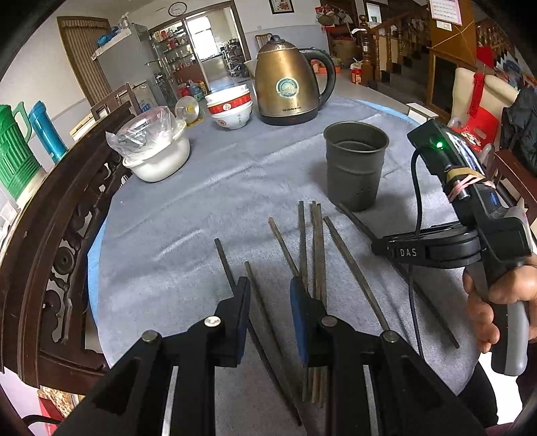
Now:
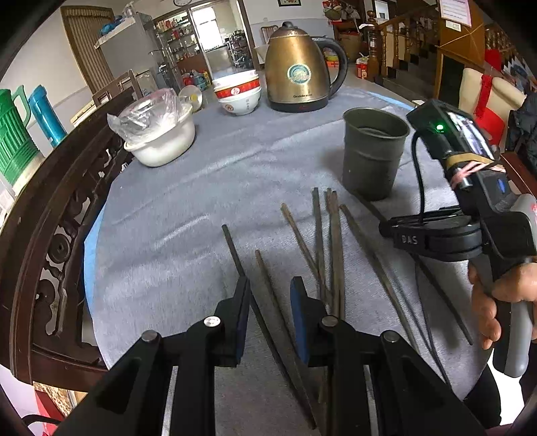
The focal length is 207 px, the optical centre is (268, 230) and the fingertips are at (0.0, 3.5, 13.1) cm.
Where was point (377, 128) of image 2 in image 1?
[359, 140]
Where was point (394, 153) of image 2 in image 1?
[374, 166]
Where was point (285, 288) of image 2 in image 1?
[272, 295]
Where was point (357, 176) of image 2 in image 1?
[339, 189]
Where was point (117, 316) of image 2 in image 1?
[121, 323]
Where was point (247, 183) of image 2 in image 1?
[239, 198]
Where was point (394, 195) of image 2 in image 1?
[377, 206]
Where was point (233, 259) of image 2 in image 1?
[225, 271]
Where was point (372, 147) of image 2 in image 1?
[352, 161]
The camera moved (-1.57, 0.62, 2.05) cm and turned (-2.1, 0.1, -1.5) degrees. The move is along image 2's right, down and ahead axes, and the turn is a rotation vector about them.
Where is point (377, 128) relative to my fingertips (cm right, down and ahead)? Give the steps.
Match in image 1: (359, 140)
Lens distortion: too large to triangulate
Depth by eye ~ 21.9 cm
Right of the camera ~ 14.3 cm
Down from the camera ~ -13.4 cm
From the fingertips = (right, down, depth) - fingertips = (14.3, -13.4, 21.9) - (0.0, 3.5, 13.1) = (14.3, -16.9, 8.8) cm
Between the fingers? no
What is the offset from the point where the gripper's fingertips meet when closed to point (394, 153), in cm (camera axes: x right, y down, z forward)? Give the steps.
Match in image 1: (374, 166)
Lens distortion: too large to triangulate
Depth by eye ~ 18.3 cm
Right of the camera ~ 13.7 cm
Down from the camera ~ -8.4 cm
From the fingertips = (right, down, depth) - fingertips = (13.7, -8.4, 18.3) - (0.0, 3.5, 13.1) = (13.7, -11.9, 5.2) cm
Between the fingers? no
